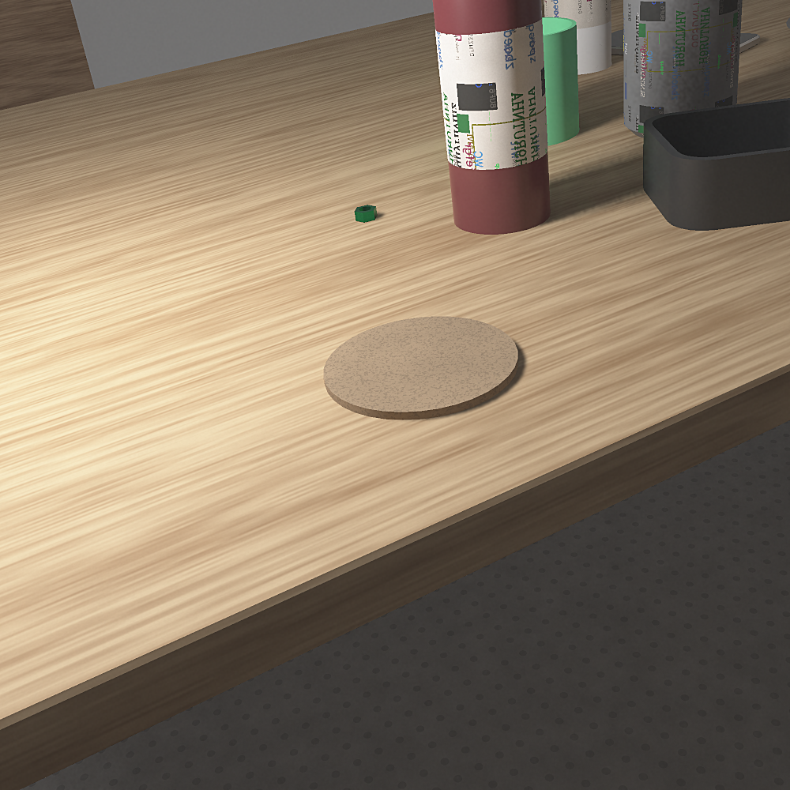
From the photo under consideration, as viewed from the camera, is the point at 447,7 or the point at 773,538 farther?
the point at 773,538

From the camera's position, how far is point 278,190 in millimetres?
706

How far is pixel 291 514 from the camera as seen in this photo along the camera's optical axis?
36.6 centimetres

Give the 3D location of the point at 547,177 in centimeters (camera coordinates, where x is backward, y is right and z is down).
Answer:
(-58.2, 9.1, -13.0)

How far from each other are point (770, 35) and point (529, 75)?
0.514m

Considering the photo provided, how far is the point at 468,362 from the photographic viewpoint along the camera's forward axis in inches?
17.43

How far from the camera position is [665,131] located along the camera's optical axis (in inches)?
24.11

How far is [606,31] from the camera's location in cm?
88.3

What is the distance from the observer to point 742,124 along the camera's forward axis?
61.2 centimetres

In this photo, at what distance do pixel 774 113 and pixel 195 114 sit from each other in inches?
21.82

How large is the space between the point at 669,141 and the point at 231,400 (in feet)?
1.121

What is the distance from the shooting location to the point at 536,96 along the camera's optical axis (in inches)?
21.67

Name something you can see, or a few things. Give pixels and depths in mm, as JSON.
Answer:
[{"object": "coaster", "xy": [420, 367], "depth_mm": 444}]

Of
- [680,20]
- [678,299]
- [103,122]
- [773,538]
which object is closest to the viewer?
[678,299]

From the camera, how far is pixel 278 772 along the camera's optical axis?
1.425 meters

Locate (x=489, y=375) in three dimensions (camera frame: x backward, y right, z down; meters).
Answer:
(-0.430, 0.042, -0.009)

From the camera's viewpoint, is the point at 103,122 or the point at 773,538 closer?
the point at 103,122

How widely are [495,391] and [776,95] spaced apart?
48.0 cm
